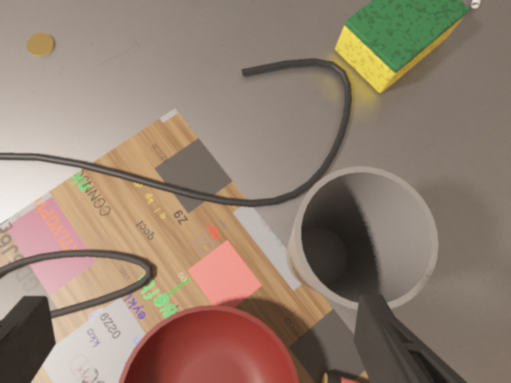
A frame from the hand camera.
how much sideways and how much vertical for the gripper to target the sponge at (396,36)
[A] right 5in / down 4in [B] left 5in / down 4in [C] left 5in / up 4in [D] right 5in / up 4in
D
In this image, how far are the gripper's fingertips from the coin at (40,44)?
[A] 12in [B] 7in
A
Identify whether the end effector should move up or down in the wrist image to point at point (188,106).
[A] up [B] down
A
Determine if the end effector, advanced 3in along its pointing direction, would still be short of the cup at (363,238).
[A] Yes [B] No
A
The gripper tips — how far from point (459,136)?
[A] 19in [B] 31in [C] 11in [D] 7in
C
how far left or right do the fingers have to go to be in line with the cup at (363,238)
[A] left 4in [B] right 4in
B
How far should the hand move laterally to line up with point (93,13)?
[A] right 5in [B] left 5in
B
